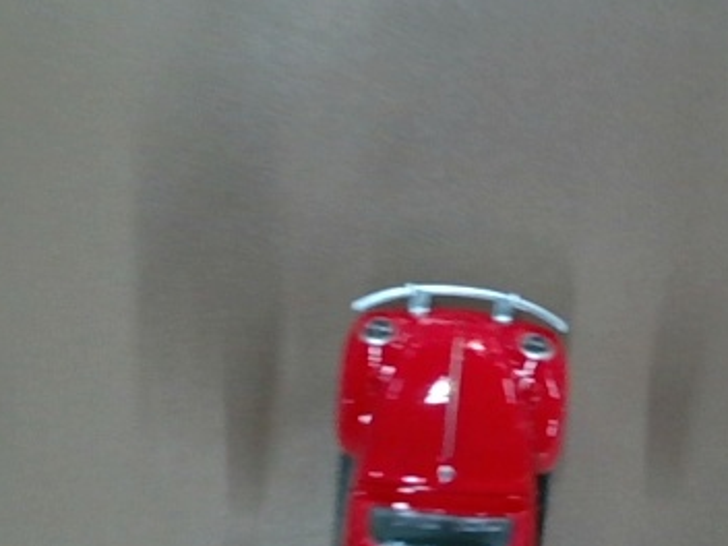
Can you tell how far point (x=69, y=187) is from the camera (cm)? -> Looks like 17.6 centimetres.
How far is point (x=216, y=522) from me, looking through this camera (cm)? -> Roughly 17.9 centimetres from the viewpoint.
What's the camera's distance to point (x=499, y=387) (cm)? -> It's 15.0 centimetres away.
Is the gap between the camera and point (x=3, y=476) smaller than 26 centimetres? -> yes
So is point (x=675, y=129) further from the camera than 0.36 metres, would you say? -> no
